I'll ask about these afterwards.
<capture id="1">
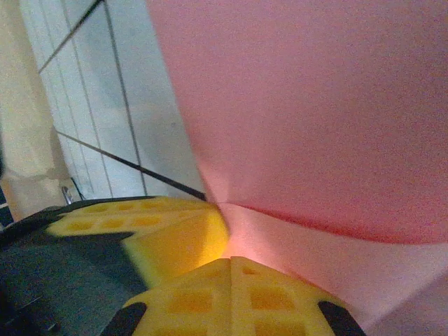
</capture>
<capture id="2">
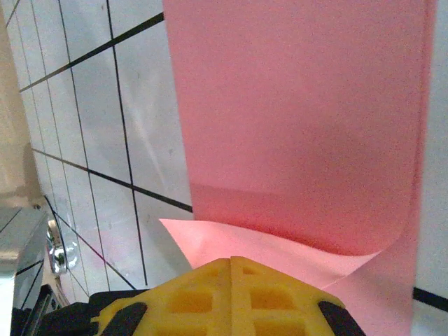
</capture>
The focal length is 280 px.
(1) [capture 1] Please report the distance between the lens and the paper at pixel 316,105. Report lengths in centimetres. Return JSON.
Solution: {"result_cm": 6.5}
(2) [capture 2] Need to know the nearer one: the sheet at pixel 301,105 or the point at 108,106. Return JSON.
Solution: {"result": "sheet at pixel 301,105"}
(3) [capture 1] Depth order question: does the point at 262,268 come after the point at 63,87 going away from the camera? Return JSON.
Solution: {"result": false}
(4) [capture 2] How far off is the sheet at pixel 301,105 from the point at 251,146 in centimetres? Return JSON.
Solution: {"result_cm": 2.7}
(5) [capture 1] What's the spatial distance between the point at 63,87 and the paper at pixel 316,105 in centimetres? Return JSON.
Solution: {"result_cm": 33.9}
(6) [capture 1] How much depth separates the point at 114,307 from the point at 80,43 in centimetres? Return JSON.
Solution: {"result_cm": 12.5}
